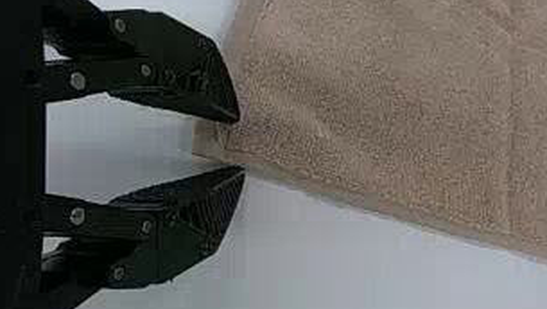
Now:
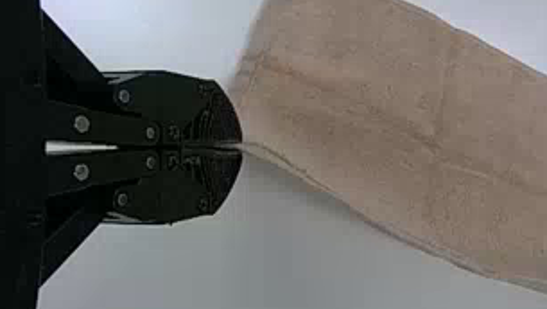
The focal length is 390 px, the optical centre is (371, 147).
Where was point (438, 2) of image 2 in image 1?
out of view
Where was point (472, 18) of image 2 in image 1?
out of view
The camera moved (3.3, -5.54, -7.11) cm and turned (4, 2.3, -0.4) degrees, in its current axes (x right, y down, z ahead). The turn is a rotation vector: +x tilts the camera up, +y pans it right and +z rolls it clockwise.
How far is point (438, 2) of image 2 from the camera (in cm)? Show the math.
Same point in image 1: out of view, so can't triangulate
Estimated depth: about 47.6 cm
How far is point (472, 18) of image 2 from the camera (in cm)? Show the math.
Same point in image 1: out of view, so can't triangulate
Estimated depth: about 49.2 cm
